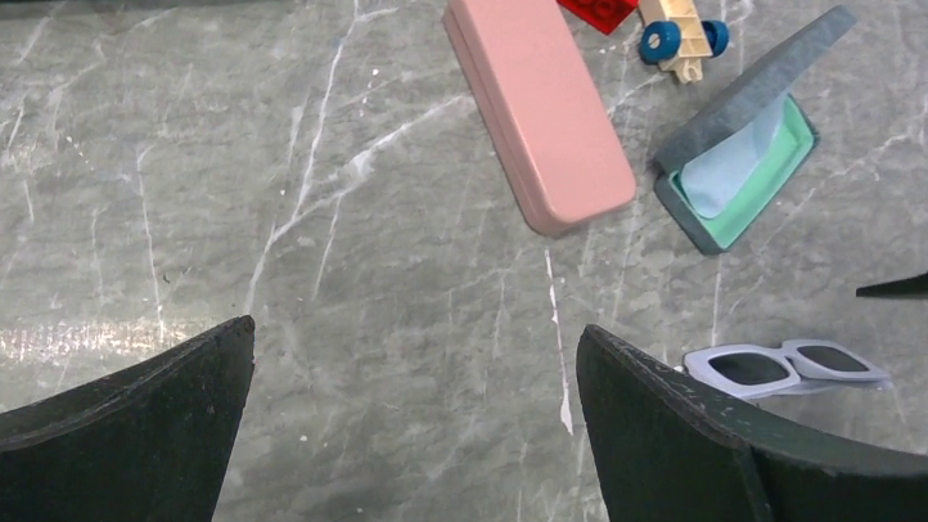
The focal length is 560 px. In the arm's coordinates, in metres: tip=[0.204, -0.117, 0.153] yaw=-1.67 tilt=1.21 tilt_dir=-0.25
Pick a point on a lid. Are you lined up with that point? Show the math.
Lid: pixel (773, 73)
Where the gripper would land if lowered vertically: (320, 378)
Gap right in the image: about 0.237 m
Gap up in the image: about 0.178 m
Image right, in the arm's axes = (cos(yaw), sin(yaw)) = (cos(-1.67), sin(-1.67)) = (-0.099, -0.995)
Image up, in the arm's axes = (-sin(yaw), cos(yaw)) = (0.995, -0.099)
Move = gap right * image right + gap up * image up = 0.237 * (-0.099, -0.995) + 0.178 * (0.995, -0.099) = (0.154, -0.253) m
New position = tip + move = (0.204, -0.117) + (0.154, -0.253) = (0.358, -0.370) m
Length of the move = sqrt(0.154^2 + (-0.253)^2) = 0.296 m
Lined up (within 0.02 m)? 0.296 >= 0.02, so no
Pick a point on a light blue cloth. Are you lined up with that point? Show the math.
Light blue cloth: pixel (716, 172)
Where the gripper would land if lowered vertically: (320, 378)
Gap right in the image: about 0.265 m
Gap up in the image: about 0.153 m
Image right, in the arm's axes = (cos(yaw), sin(yaw)) = (cos(-1.67), sin(-1.67)) = (-0.099, -0.995)
Image up, in the arm's axes = (-sin(yaw), cos(yaw)) = (0.995, -0.099)
Move = gap right * image right + gap up * image up = 0.265 * (-0.099, -0.995) + 0.153 * (0.995, -0.099) = (0.126, -0.279) m
New position = tip + move = (0.204, -0.117) + (0.126, -0.279) = (0.330, -0.396) m
Length of the move = sqrt(0.126^2 + (-0.279)^2) = 0.306 m
Lined up (within 0.02 m)? 0.306 >= 0.02, so no
